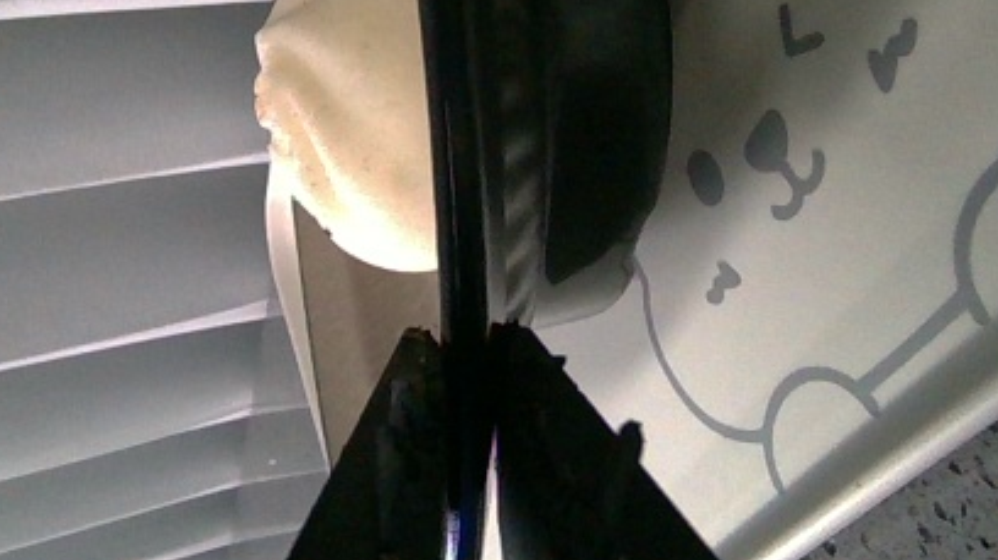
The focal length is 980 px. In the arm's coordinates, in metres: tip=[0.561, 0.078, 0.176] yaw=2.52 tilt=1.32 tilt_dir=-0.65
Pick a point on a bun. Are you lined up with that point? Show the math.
Bun: pixel (348, 116)
Going straight down, the gripper lands at: (983, 268)
Offset right in the image ≈ -0.065 m
Offset up in the image ≈ -0.004 m
Image right, in the arm's axes = (cos(yaw), sin(yaw)) = (cos(2.52), sin(2.52)) = (-0.813, 0.582)
Image up, in the arm's axes = (-sin(yaw), cos(yaw)) = (-0.582, -0.813)
Move = offset right × image right + offset up × image up = -0.065 × (-0.813, 0.582) + (-0.004) × (-0.582, -0.813) = (0.055, -0.035) m
New position = tip + move = (0.561, 0.078) + (0.055, -0.035) = (0.616, 0.043) m
Length of the move = √(0.055² + (-0.035)²) = 0.065 m
Lined up (within 0.02 m)? 0.065 ≥ 0.02, so no
